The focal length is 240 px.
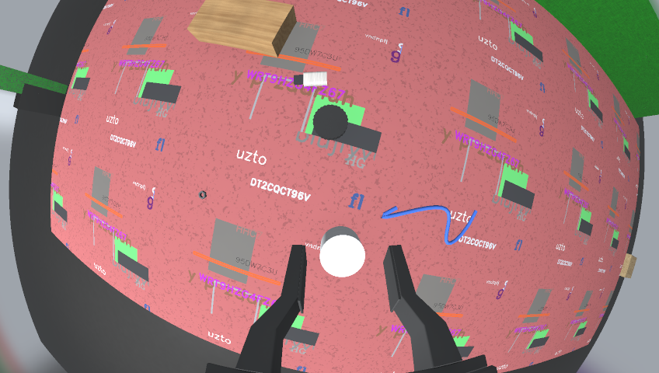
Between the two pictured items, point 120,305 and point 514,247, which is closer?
point 514,247

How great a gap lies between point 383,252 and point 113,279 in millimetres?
485

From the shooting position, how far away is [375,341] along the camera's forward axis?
0.963 feet

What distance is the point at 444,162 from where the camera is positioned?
28.1 cm

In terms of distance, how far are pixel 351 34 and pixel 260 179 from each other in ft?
0.742

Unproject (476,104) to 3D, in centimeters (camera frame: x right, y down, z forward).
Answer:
(21.1, -11.7, 27.7)

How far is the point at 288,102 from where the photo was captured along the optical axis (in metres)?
0.275

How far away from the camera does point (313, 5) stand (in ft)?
0.876

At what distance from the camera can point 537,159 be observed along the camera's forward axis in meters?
0.283

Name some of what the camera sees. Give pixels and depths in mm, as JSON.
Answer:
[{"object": "cap", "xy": [330, 122], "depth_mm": 261}, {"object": "nut", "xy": [204, 194], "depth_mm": 274}, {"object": "cylinder", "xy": [341, 252], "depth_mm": 242}, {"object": "plug", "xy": [311, 78], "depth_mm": 263}, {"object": "block", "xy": [245, 24], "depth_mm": 230}]

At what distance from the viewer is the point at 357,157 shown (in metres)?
0.279

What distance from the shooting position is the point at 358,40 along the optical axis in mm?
271

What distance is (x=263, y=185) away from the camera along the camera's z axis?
280mm

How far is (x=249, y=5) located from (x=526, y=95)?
0.444 metres

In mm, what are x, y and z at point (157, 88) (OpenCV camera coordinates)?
(-262, -150, 270)

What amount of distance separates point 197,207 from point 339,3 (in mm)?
348

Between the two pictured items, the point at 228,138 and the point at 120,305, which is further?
the point at 120,305
